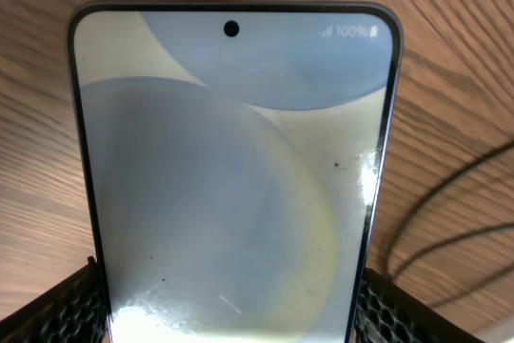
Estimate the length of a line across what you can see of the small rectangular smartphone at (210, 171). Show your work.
Actual size ≈ 7.4 cm
Endpoints: (84, 172), (379, 171)
Apparent size = √((379 − 84)² + (172 − 171)²) = 295 px
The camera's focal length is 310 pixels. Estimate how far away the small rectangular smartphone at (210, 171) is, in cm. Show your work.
Distance = focal length × actual size / apparent size = 310 × 7.4 / 295 = 7.8 cm
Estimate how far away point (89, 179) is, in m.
0.079
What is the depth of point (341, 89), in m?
0.070
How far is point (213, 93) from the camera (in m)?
0.071
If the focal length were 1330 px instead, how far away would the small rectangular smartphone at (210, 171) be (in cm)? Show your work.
Distance = focal length × actual size / apparent size = 1330 × 7.4 / 295 = 33.4 cm
